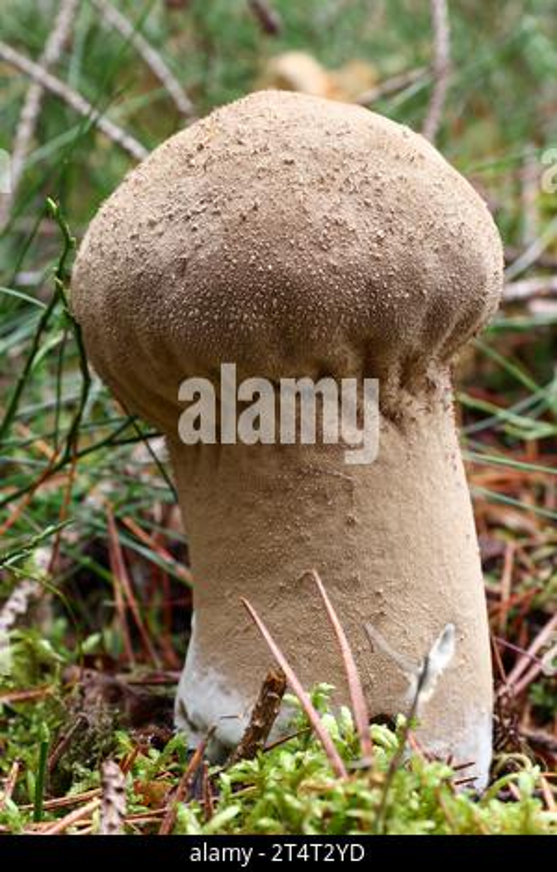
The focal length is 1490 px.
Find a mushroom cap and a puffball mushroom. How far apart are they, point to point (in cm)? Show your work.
Mushroom cap: at (284, 255), depth ≈ 21.1 cm
Puffball mushroom: at (307, 303), depth ≈ 21.3 cm
Difference in the image plane ≈ 0.7 cm
Depth difference = 21.3 - 21.1 = 0.2 cm
Total distance = √(difference in the image plane² + depth difference²) = √(0.7² + 0.2²) = 0.7 cm
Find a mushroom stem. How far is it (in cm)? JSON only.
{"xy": [359, 564], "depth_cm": 22.7}
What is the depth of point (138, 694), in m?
0.262
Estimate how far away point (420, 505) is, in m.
0.231
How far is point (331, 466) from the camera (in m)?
0.226
